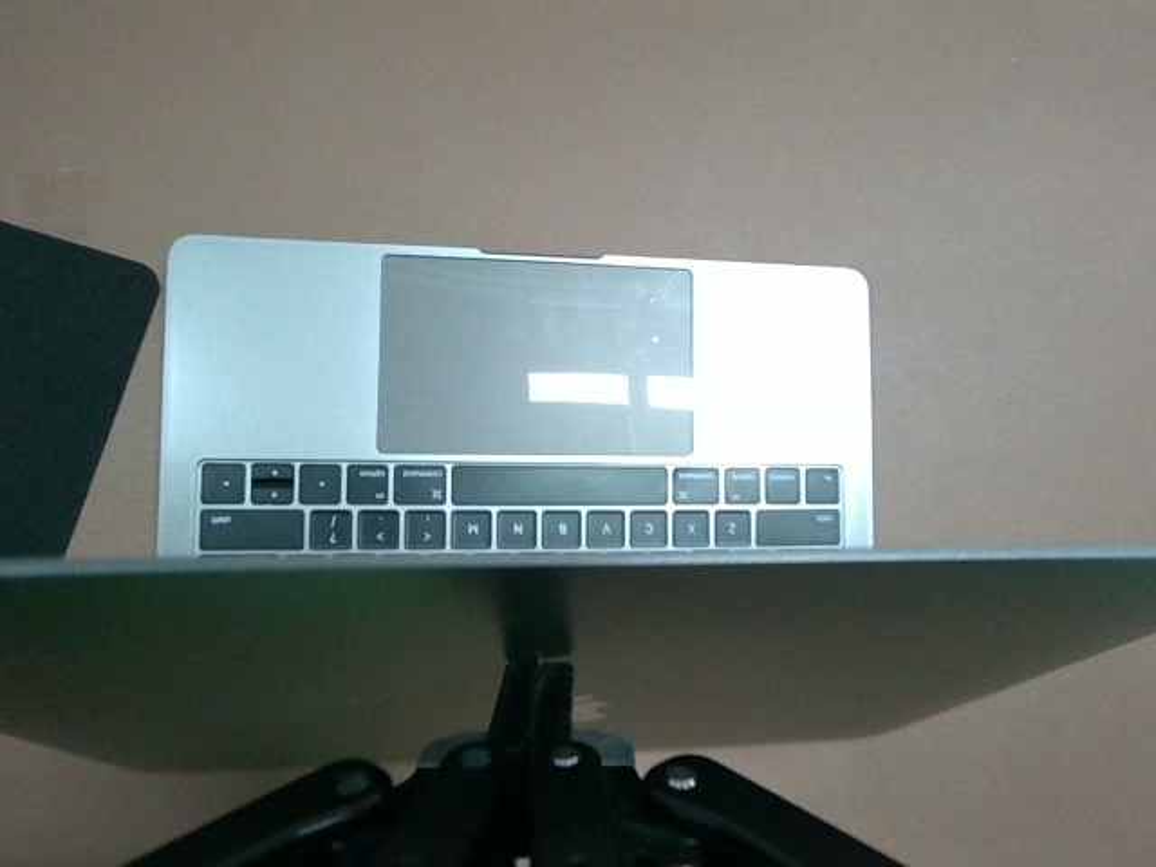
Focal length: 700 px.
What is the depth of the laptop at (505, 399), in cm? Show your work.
Physical size ≈ 30.2 cm
Endpoints: (165, 395), (869, 405)
Apparent size = sqrt((869 - 165)^2 + (405 - 395)^2) = 704 px
Distance = focal length * physical size / apparent size = 700 * 30.2 / 704 = 30.0 cm
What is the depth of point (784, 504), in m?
0.312
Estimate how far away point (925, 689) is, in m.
0.228
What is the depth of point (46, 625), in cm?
12.6
